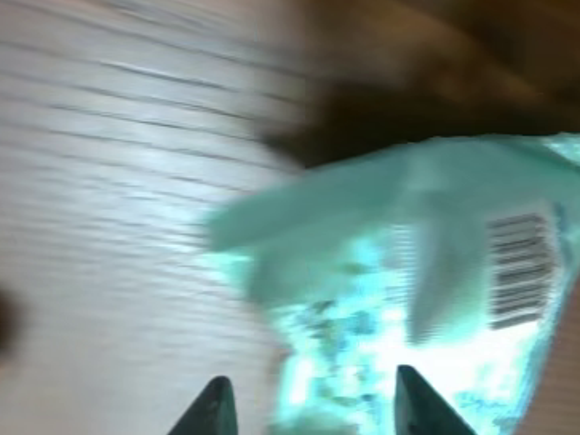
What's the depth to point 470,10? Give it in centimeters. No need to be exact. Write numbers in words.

nine centimetres

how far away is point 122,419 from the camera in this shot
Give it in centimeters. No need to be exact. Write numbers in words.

seventeen centimetres

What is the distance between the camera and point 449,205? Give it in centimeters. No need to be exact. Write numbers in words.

ten centimetres

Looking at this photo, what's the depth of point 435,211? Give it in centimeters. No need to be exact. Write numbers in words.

ten centimetres

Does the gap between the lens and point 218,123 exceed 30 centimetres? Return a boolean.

false

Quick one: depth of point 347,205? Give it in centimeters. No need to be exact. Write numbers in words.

ten centimetres

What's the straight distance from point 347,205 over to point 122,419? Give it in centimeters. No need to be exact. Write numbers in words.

eleven centimetres

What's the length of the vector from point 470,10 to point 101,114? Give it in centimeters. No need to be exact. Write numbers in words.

seven centimetres

